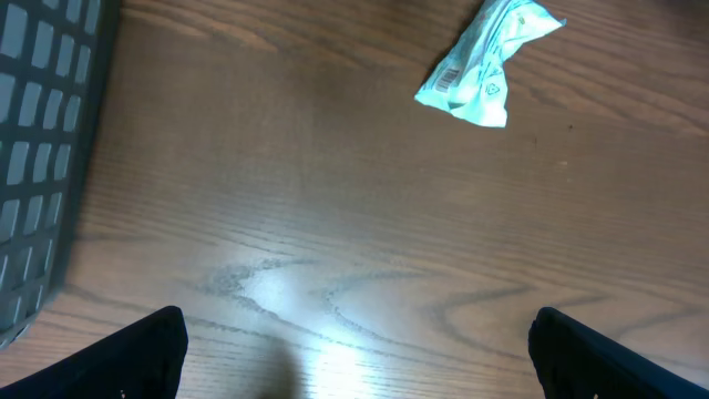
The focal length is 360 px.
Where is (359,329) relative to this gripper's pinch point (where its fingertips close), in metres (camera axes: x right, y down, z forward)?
(0.003, 0.091, 0.251)

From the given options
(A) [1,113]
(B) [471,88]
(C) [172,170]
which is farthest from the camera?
(C) [172,170]

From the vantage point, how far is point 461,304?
13.97 inches

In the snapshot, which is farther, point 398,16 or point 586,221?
point 586,221

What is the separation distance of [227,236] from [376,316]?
0.519ft

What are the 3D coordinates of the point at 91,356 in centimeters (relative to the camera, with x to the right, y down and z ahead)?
(-5.0, 2.9, 6.7)

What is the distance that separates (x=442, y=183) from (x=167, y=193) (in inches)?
9.84

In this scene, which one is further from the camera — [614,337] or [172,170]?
[614,337]

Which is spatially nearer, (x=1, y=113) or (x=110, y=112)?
(x=1, y=113)

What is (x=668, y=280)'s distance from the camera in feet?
1.235

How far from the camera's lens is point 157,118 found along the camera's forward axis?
310mm

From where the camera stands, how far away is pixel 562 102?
13.69 inches

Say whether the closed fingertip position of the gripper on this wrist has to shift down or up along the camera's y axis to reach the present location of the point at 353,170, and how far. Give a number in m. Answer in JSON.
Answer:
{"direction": "up", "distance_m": 0.062}

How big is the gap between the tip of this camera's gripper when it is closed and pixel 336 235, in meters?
0.241

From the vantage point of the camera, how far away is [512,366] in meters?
0.366

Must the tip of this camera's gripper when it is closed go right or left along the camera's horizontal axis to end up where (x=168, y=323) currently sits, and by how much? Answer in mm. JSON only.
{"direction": "left", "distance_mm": 45}

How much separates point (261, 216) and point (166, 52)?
0.533ft

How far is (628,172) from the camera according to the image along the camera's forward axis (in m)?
0.361

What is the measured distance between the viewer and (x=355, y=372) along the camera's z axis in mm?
349

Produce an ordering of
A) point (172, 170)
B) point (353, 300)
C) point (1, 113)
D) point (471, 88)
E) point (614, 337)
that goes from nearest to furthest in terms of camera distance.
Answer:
1. point (1, 113)
2. point (471, 88)
3. point (172, 170)
4. point (353, 300)
5. point (614, 337)

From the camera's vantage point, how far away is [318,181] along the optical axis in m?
0.330

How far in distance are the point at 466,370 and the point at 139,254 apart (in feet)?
1.091

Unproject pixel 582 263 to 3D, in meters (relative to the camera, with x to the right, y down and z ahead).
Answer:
(0.229, 0.064, 0.365)

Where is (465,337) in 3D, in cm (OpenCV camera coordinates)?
(10.8, 13.7, 35.8)

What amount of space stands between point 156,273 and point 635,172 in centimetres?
47.4

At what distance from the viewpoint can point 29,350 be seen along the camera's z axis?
316 mm

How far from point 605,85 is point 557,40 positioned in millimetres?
67
